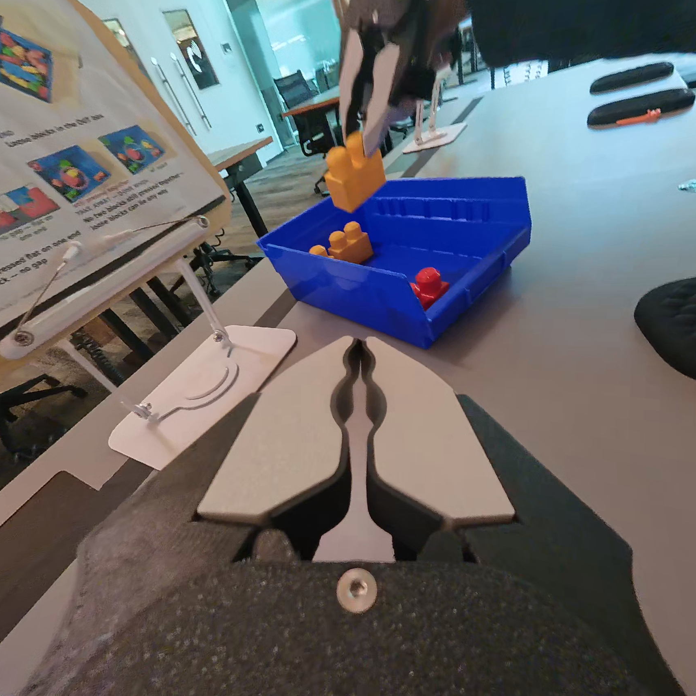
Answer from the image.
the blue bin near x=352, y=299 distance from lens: 15 inches
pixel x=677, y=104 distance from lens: 26 inches
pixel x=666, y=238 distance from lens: 15 inches
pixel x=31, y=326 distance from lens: 10 inches
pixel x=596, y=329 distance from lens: 12 inches
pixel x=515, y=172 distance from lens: 26 inches
